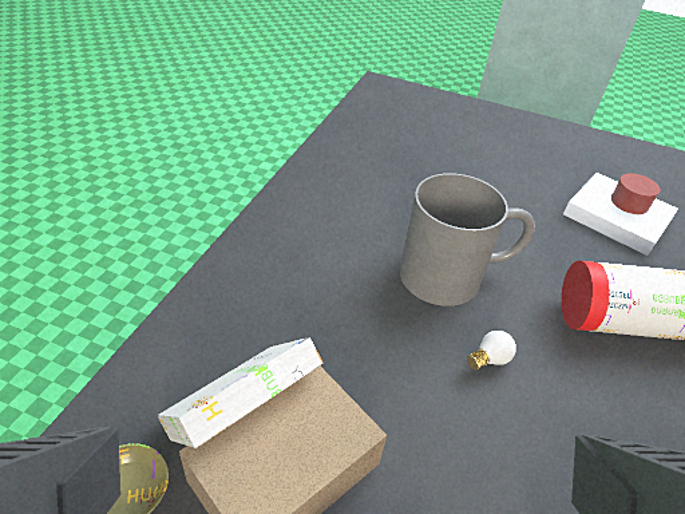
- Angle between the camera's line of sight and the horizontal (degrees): 43
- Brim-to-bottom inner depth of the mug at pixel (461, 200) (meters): 0.090
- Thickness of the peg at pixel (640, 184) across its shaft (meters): 0.044
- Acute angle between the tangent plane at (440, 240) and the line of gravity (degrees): 0
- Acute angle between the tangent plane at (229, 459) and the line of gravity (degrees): 90
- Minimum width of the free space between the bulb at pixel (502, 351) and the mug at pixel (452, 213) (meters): 0.050
